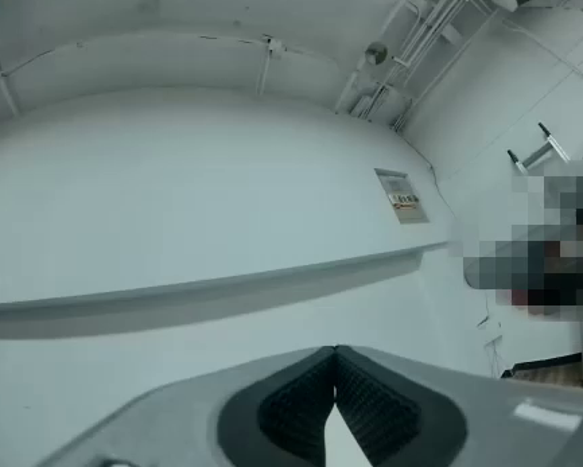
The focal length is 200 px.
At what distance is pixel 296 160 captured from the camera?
1259 mm

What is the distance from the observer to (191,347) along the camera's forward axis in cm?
81.1

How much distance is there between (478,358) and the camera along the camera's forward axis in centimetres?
96.0

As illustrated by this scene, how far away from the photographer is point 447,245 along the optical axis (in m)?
1.365

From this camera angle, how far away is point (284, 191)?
1120 mm

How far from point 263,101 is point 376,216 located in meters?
1.247

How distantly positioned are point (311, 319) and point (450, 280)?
1.162 metres

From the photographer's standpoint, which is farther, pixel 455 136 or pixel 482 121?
pixel 455 136

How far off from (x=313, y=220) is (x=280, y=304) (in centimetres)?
47.1

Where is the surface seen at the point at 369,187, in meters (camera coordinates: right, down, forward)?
(0.532, -0.329, 1.331)

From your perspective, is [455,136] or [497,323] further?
[455,136]

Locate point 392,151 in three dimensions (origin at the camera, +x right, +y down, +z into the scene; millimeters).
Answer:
(906, -791, 1681)

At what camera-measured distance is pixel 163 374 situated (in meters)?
0.724

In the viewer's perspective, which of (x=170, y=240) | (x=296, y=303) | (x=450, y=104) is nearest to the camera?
(x=170, y=240)

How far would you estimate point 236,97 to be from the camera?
145.0 cm

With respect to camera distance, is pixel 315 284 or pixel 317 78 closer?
pixel 315 284

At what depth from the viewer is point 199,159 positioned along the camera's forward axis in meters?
1.089

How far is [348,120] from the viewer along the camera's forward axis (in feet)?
5.629

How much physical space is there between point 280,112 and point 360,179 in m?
0.805

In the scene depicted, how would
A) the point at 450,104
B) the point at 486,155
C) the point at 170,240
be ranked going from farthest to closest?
the point at 450,104
the point at 486,155
the point at 170,240

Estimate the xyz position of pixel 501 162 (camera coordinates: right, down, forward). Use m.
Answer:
(1.607, -0.629, 1.048)

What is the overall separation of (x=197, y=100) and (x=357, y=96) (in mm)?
1351

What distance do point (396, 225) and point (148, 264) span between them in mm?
1372
